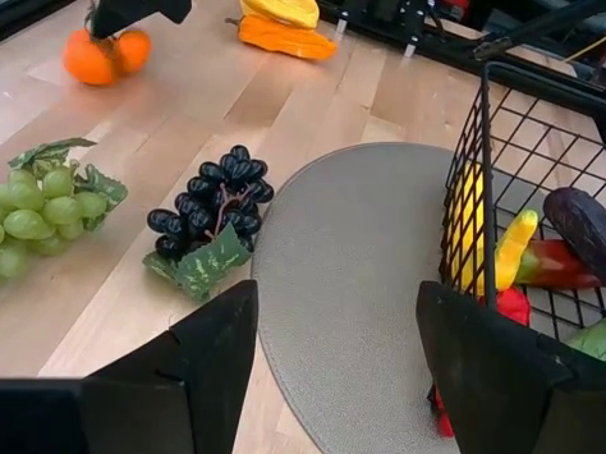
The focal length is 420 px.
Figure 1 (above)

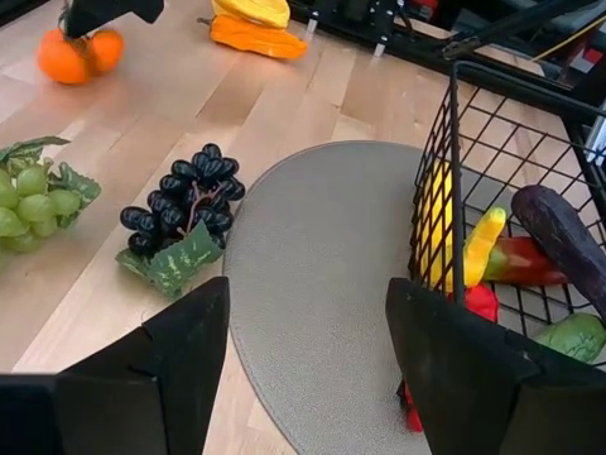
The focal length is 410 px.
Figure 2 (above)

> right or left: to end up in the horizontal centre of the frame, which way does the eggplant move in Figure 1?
left
